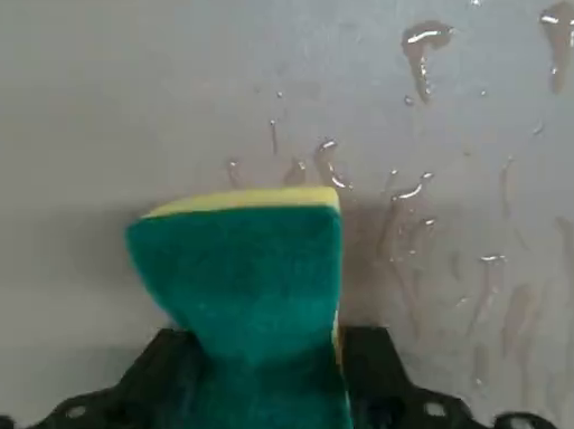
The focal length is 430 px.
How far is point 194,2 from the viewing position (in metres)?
0.150

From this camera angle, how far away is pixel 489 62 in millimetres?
145

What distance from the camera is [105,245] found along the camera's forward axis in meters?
0.168

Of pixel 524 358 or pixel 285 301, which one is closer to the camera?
pixel 285 301

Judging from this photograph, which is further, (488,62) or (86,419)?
(488,62)

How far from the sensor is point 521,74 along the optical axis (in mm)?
145

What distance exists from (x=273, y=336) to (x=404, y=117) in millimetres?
87

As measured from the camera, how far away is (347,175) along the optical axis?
15.6 cm

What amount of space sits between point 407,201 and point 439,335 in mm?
53

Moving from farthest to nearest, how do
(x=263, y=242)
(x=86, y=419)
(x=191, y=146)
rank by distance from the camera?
(x=191, y=146), (x=263, y=242), (x=86, y=419)

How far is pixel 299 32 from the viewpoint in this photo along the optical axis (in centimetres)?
14.9

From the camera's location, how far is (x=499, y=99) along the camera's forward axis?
147mm

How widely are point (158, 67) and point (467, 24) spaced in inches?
4.28

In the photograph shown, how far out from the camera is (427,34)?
14.5 cm

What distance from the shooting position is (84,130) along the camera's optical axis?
161mm

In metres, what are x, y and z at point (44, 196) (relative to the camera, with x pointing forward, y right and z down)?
(0.167, -0.092, -0.007)

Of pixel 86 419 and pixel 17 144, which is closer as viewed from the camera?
pixel 86 419

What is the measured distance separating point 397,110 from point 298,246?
6.0 cm

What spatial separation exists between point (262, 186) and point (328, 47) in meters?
0.054

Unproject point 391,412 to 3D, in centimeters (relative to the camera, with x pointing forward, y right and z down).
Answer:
(10.0, 2.4, 4.6)

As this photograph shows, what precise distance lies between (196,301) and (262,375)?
0.109 ft

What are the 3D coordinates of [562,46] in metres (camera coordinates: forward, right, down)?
(0.142, 0.094, -0.057)

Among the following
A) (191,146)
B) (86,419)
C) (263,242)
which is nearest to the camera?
(86,419)
